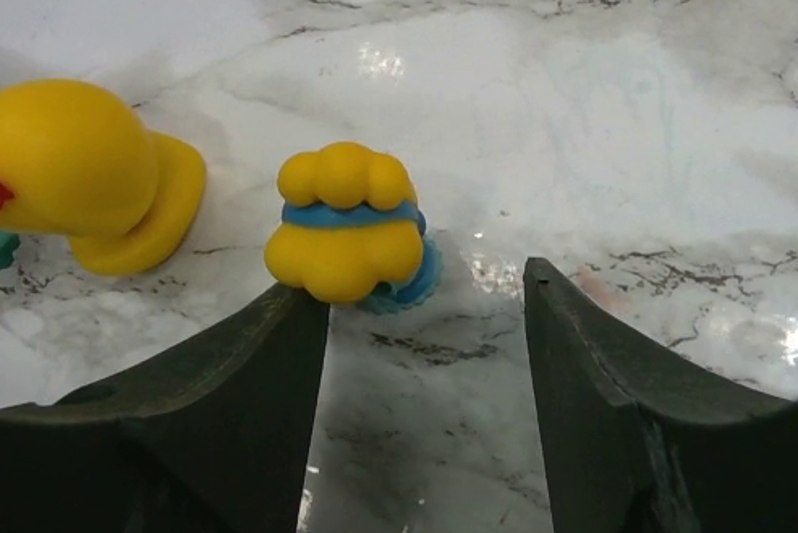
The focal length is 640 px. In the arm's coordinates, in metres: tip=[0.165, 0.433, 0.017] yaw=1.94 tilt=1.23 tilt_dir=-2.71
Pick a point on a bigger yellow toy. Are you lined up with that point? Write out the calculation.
Bigger yellow toy: at (67, 175)
Going straight down, the gripper lands at: (425, 278)
Error right in the image ≈ -0.066 m
Error up in the image ≈ 0.016 m
Image right, in the arm's axes = (cos(yaw), sin(yaw)) = (cos(1.94), sin(1.94)) = (-0.361, 0.933)
Image up, in the arm's axes = (-sin(yaw), cos(yaw)) = (-0.933, -0.361)
Move = error right × image right + error up × image up = -0.066 × (-0.361, 0.933) + 0.016 × (-0.933, -0.361) = (0.009, -0.067) m
New position = tip + move = (0.165, 0.433) + (0.009, -0.067) = (0.174, 0.366) m
Length of the move = √(0.009² + (-0.067)²) = 0.068 m
Lined up (within 0.02 m)? 0.068 ≥ 0.02, so no
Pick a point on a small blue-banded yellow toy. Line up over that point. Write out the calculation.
Small blue-banded yellow toy: at (343, 243)
Going straight down, the gripper lands at: (425, 278)
Error right in the image ≈ -0.008 m
Error up in the image ≈ -0.001 m
Image right, in the arm's axes = (cos(yaw), sin(yaw)) = (cos(1.94), sin(1.94)) = (-0.361, 0.933)
Image up, in the arm's axes = (-sin(yaw), cos(yaw)) = (-0.933, -0.361)
Move = error right × image right + error up × image up = -0.008 × (-0.361, 0.933) + (-0.001) × (-0.933, -0.361) = (0.004, -0.007) m
New position = tip + move = (0.165, 0.433) + (0.004, -0.007) = (0.169, 0.426) m
Length of the move = √(0.004² + (-0.007)²) = 0.008 m
Lined up before the move (within 0.02 m)? 0.008 < 0.02, so yes
